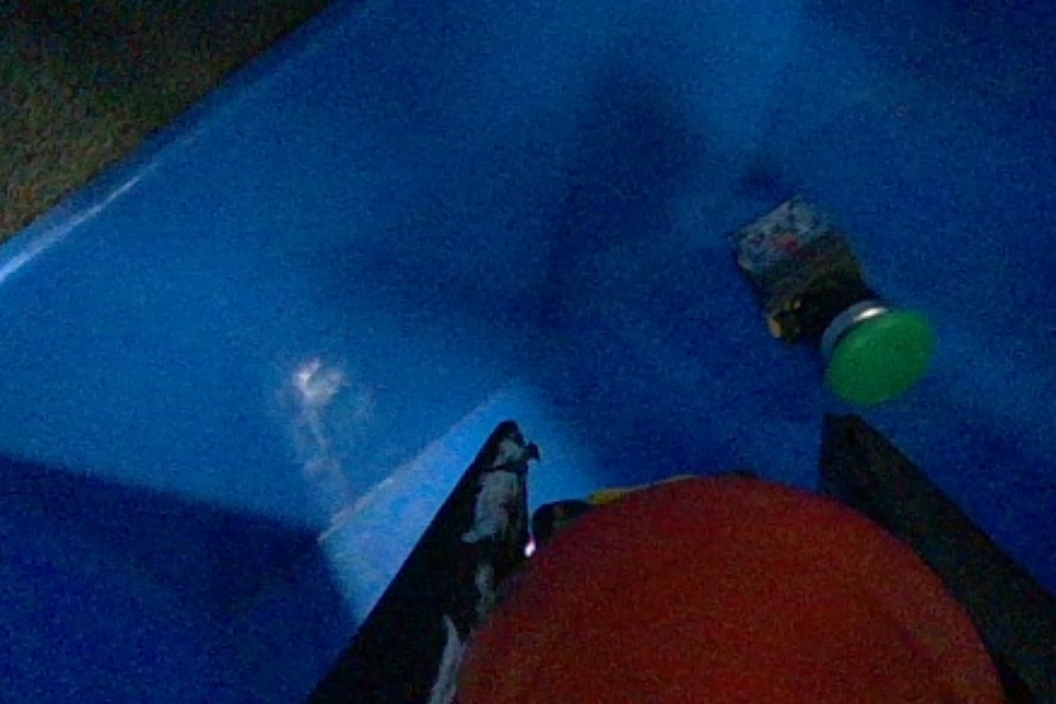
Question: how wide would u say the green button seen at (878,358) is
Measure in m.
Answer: ~0.040 metres

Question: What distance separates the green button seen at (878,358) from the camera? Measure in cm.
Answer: ~31.7 centimetres

